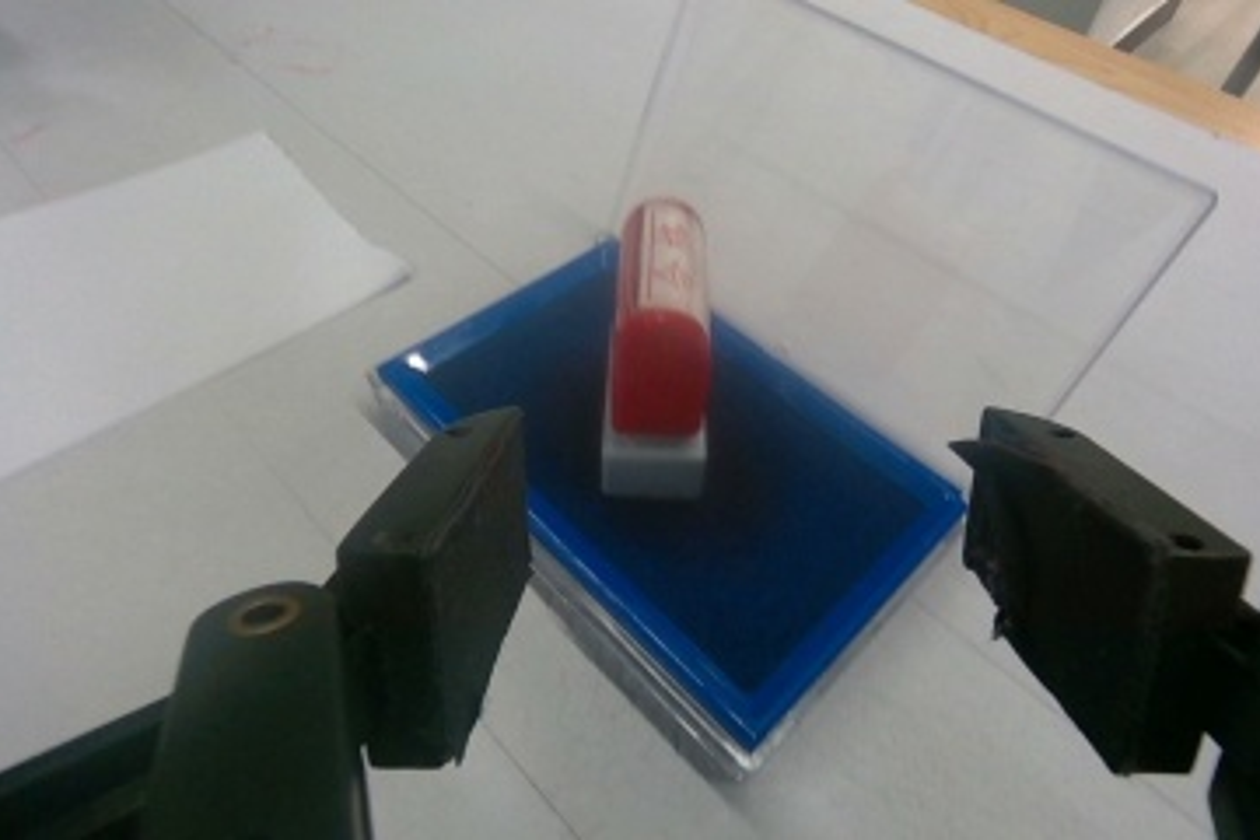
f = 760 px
What's the actual width across the stamp?
=> 2.0 cm
how long is the stamp actually, not in the image
=> 6.6 cm
Distance of the stamp from the lens?
=> 14.7 cm
